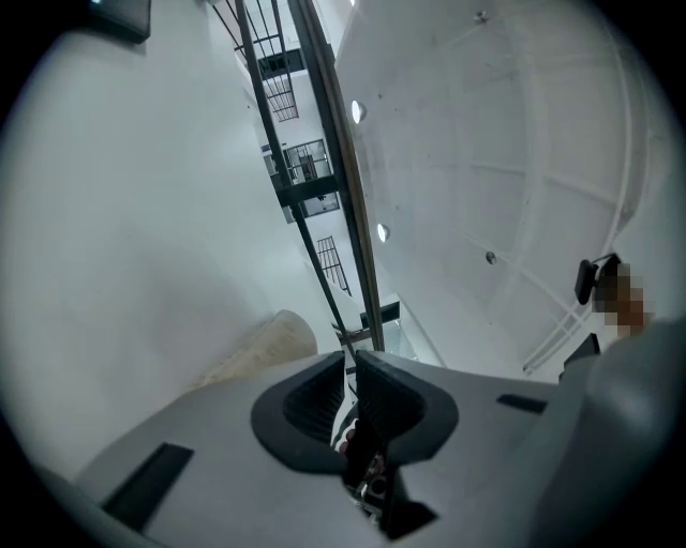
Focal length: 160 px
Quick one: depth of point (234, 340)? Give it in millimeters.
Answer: I'd say 123 mm.
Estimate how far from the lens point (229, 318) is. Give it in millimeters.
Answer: 129 mm or so.
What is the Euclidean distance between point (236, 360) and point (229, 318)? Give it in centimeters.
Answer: They're about 4.4 cm apart.
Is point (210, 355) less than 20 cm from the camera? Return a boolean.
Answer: true
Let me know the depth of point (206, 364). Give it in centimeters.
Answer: It's 8.4 cm away.
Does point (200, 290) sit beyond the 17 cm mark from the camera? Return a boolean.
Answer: false
